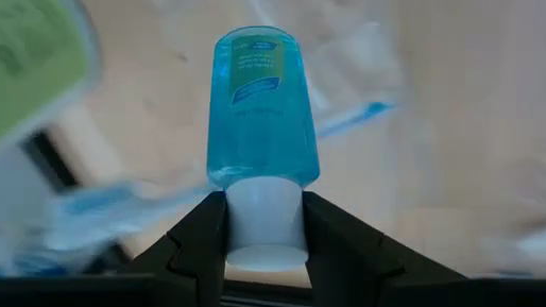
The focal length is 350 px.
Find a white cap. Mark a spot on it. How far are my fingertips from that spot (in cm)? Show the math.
Where the fingertips would meet: pixel (261, 203), depth ~ 11.0 cm
White cap: pixel (266, 242), depth ~ 8.7 cm
Forward = object depth - fingertip depth = 8.7 - 11.0 = -2.3 cm
Right of the fingertips ~ -0.1 cm
Down from the fingertips ~ 0.6 cm
Distance = sqrt(forward**2 + right**2 + down**2) = sqrt((-2.3)**2 + (-0.1)**2 + 0.6**2) = 2.4 cm
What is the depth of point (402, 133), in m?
0.23
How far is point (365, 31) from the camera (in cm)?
19.2
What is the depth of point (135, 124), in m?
0.29
